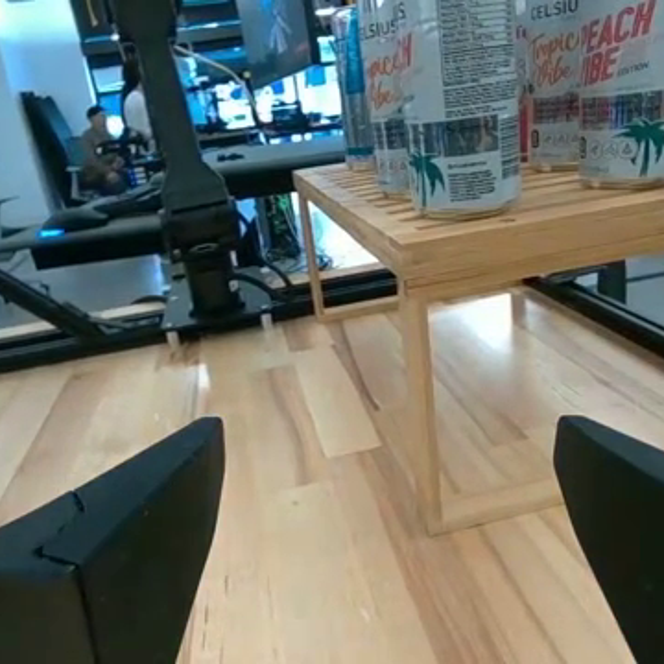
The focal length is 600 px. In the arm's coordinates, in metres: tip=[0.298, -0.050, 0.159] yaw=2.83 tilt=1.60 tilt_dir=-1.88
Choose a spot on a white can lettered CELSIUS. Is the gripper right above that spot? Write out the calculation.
White can lettered CELSIUS: pixel (559, 128)
Spot straight below the gripper: below the picture
Gap right in the picture: about 0.137 m
Gap up in the picture: about 0.311 m
Picture right, in the arm's axes = (cos(yaw), sin(yaw)) = (cos(2.83), sin(2.83)) = (-0.952, 0.307)
Picture up, in the arm's axes = (-sin(yaw), cos(yaw)) = (-0.307, -0.952)
Move = gap right * picture right + gap up * picture up = 0.137 * (-0.952, 0.307) + 0.311 * (-0.307, -0.952) = (-0.226, -0.254) m
Target = tip + move = (0.298, -0.050) + (-0.226, -0.254) = (0.072, -0.304) m
Distance to move = sqrt((-0.226)^2 + (-0.254)^2) = 0.340 m
Lined up (within 0.02 m)? 0.340 >= 0.02, so no
